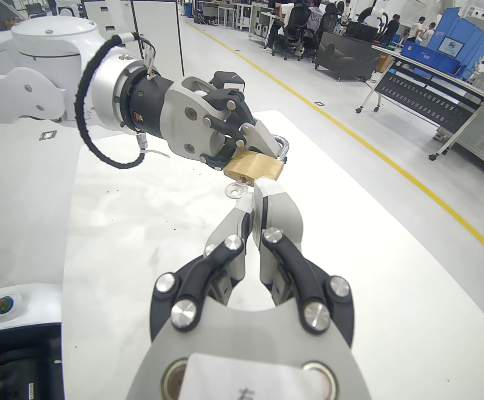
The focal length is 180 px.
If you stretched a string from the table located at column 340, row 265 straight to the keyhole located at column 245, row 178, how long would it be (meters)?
0.251
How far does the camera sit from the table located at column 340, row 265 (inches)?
11.8
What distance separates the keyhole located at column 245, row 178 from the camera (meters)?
0.163
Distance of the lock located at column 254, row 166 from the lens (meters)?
0.163
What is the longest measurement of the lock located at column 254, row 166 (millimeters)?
48
